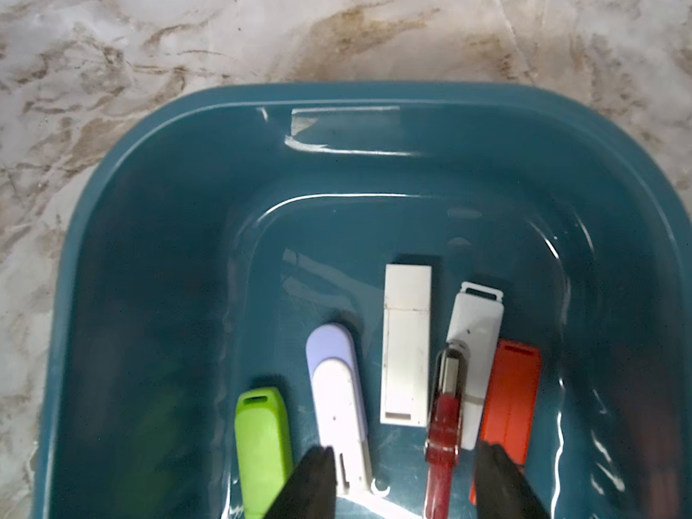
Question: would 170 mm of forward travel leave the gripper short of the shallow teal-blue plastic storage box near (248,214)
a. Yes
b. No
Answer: b

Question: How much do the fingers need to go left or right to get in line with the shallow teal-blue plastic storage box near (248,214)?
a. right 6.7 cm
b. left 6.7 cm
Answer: b

